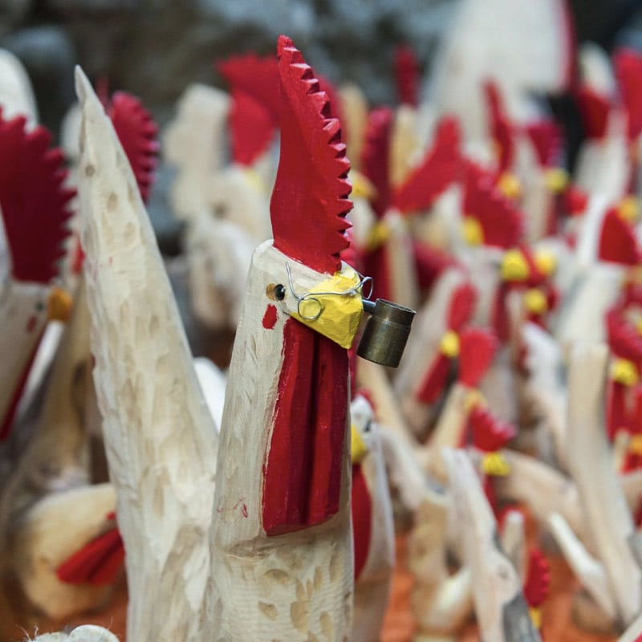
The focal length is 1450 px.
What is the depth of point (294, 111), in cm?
50.9
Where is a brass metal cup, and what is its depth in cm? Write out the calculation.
Pixel: (385, 332)
Endpoints: (378, 363), (392, 302)
Apparent size = √((392 − 378)² + (363 − 302)²) = 63 px
Physical size ≈ 2.2 cm
Depth = focal length × physical size ÷ apparent size = 1450 × 2.2 ÷ 63 = 50.6 cm
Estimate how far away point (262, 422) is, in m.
0.524
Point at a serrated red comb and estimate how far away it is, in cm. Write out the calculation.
Pixel: (308, 170)
Endpoints: (289, 38), (318, 270)
Apparent size = √((318 − 289)² + (270 − 38)²) = 234 px
Physical size ≈ 8.2 cm
Depth = focal length × physical size ÷ apparent size = 1450 × 8.2 ÷ 234 = 50.8 cm
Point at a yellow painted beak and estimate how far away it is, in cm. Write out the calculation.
Pixel: (356, 445)
Endpoints: (353, 424), (359, 463)
Apparent size = √((359 − 353)² + (463 − 424)²) = 39 px
Physical size ≈ 1.7 cm
Depth = focal length × physical size ÷ apparent size = 1450 × 1.7 ÷ 39 = 63.2 cm
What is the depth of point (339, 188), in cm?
50.0
